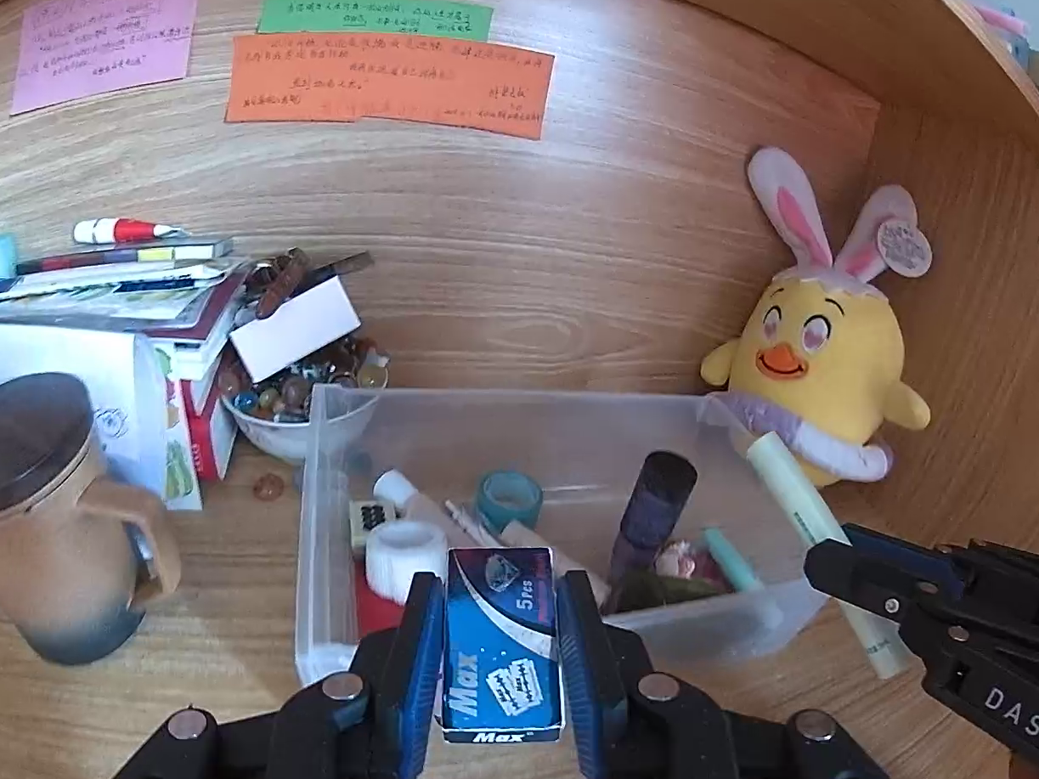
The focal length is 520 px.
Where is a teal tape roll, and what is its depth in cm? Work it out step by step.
Pixel: (510, 495)
Edge pixels: (476, 505), (543, 494)
Span in pixels = sqrt((543 - 476)^2 + (505 - 494)^2) = 68 px
Actual span: about 4.1 cm
Distance from the camera = focal length * actual span / span in pixels = 520 * 4.1 / 68 = 31.4 cm
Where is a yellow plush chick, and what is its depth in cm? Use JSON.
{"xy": [816, 361], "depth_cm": 32.3}
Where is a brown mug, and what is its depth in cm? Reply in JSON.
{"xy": [70, 599], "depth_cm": 15.7}
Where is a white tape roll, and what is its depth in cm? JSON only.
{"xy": [401, 550], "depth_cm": 22.8}
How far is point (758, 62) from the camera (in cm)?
28.4
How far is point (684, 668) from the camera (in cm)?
22.9
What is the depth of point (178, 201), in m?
0.27
